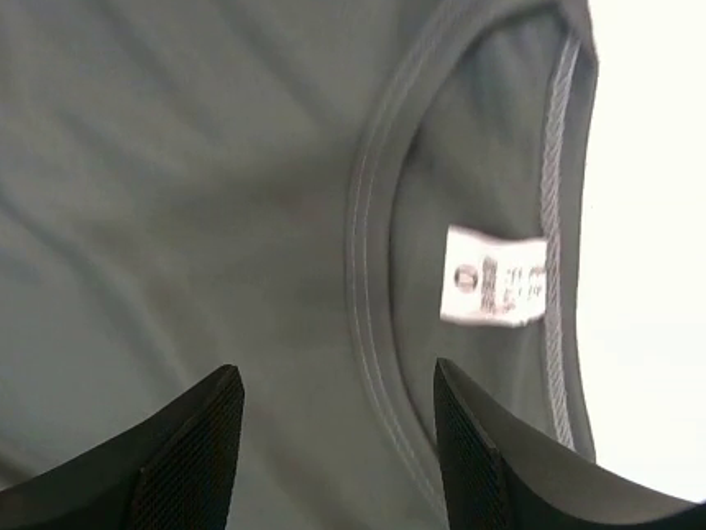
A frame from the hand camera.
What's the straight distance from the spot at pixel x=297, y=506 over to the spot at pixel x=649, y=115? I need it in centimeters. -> 15.9 centimetres
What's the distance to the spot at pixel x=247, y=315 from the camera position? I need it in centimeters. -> 19.3 centimetres
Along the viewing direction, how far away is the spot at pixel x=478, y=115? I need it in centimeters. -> 16.3 centimetres
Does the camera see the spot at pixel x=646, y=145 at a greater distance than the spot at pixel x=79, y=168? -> no
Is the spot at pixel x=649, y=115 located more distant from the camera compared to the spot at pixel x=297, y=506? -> no
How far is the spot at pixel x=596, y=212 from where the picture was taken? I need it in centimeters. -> 16.6 centimetres
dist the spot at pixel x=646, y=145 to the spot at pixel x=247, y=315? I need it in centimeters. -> 11.8 centimetres
